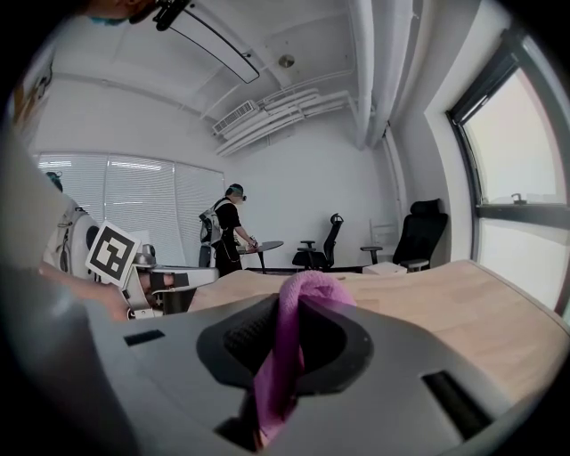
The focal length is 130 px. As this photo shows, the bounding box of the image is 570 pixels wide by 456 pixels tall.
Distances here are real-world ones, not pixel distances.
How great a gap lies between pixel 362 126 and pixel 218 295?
2055 millimetres

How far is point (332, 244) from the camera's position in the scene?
1.76 meters

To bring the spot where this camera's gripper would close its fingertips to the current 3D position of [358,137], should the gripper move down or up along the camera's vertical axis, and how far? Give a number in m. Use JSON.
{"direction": "up", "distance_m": 1.301}

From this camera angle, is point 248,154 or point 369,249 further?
point 248,154

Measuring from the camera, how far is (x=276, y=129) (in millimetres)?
2077

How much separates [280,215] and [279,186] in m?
0.55

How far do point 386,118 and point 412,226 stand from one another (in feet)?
3.83

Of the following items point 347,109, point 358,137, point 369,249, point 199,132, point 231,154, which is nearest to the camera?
point 369,249

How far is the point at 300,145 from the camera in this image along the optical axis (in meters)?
2.18

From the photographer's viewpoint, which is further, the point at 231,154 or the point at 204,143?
the point at 231,154

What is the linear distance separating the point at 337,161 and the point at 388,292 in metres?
2.09

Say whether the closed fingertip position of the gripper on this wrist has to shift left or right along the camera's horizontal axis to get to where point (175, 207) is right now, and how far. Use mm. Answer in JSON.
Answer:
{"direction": "left", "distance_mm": 1792}

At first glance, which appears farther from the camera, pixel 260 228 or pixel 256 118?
pixel 260 228

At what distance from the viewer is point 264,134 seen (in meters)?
2.17

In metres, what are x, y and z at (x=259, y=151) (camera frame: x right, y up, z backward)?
(-0.588, 1.577, -2.528)

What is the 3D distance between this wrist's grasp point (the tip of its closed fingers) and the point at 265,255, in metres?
2.63

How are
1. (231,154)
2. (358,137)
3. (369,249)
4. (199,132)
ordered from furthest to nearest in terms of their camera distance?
(231,154)
(199,132)
(358,137)
(369,249)

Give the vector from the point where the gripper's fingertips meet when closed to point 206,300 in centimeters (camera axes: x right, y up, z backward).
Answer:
(-36.8, -27.8, -41.0)

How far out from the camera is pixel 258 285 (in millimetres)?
635

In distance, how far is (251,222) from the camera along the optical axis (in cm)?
273.5

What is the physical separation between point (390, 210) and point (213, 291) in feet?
7.39

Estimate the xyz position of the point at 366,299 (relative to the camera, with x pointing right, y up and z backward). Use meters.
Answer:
(0.254, -0.232, -0.371)

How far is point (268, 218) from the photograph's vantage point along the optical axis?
2562 millimetres

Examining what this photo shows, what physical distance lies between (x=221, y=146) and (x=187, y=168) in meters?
0.81

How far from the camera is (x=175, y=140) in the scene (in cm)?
165.7

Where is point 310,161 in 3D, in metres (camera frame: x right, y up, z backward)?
(0.379, 1.137, -2.142)

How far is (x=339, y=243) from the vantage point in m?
2.08
